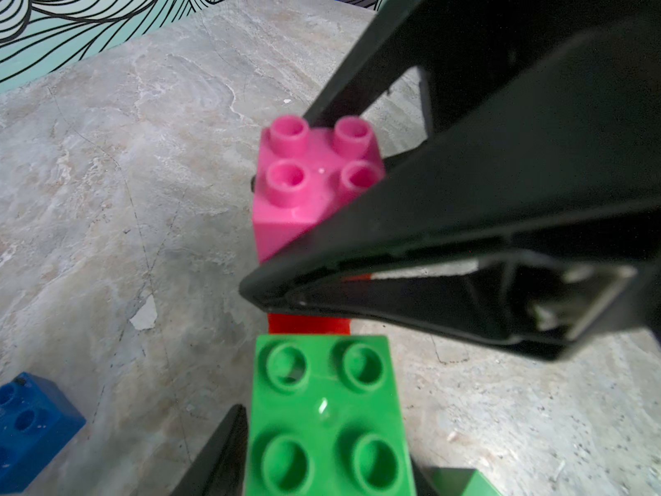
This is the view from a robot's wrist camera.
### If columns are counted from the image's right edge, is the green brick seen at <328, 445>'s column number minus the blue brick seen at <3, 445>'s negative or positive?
Negative

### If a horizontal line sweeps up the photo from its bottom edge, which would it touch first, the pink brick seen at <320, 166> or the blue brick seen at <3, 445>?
The blue brick

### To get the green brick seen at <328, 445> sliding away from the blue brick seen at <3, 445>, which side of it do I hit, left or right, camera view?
Left

